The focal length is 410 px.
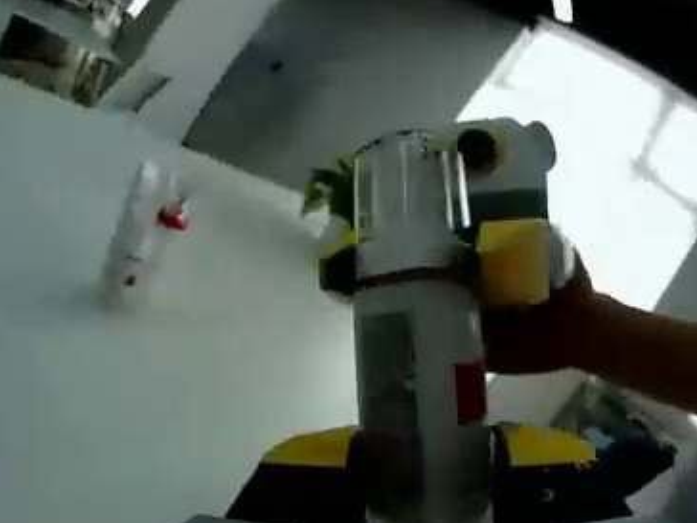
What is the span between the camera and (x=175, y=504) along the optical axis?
0.911 ft

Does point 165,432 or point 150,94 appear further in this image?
point 150,94

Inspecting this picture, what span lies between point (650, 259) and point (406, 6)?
265.2 cm

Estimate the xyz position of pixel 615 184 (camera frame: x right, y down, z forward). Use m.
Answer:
(1.601, -0.464, 2.045)

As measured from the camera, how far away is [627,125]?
2.022 meters

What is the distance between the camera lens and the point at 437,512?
0.092m

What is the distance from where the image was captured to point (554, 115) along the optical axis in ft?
7.414

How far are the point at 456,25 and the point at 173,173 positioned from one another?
2917 millimetres

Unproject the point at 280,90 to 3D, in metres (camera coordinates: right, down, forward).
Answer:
(-0.629, -1.426, 3.232)

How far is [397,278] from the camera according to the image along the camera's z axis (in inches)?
4.02

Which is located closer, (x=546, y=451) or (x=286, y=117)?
(x=546, y=451)

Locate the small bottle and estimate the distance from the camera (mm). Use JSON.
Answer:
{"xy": [136, 234], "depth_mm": 422}

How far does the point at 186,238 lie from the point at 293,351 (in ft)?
1.018

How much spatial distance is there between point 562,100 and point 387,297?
2.748m

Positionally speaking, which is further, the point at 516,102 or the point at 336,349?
the point at 516,102

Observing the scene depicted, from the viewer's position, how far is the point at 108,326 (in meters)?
0.412

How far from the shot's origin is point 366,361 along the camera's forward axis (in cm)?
10.4

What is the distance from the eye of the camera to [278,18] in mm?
3413
